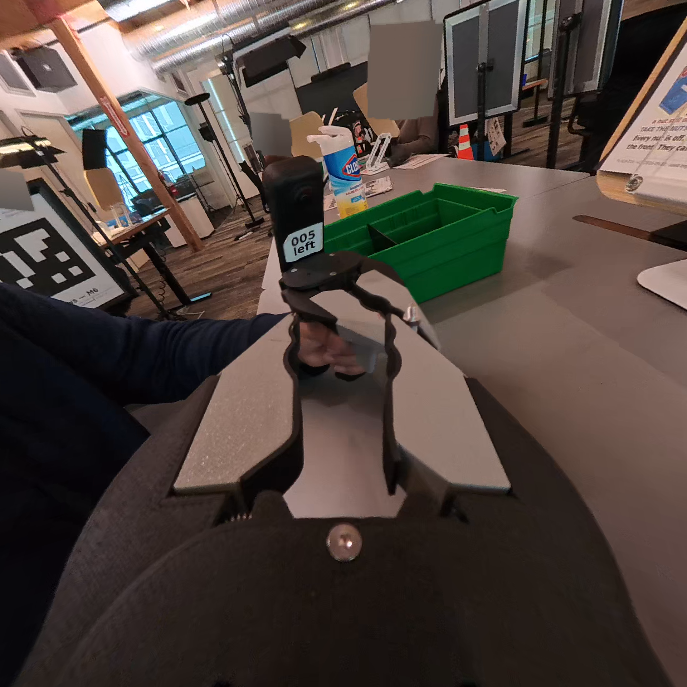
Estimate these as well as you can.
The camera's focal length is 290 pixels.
**Question:** How far away does the point at 486,53 sit from the point where this was shot?
**Answer:** 0.99m

**Question:** Could you estimate how far the point at 594,100 is from the camera?
**Answer:** 2.08m

**Question:** depth of the point at 52,513
**Answer:** 0.25m

**Question:** Quick check: how far is the point at 52,513 from the point at 594,100?
**Answer:** 3.35m

**Question:** Any idea how far the point at 109,29 is from the point at 570,106?
**Answer:** 7.06m

**Question:** What is the depth value of the point at 570,106?
**Answer:** 4.62m

**Question:** Nearer to camera: the point at 109,29, or the point at 434,315?
**Answer:** the point at 434,315

**Question:** At what distance from the camera does the point at 137,22 appear?
**Answer:** 4.21m

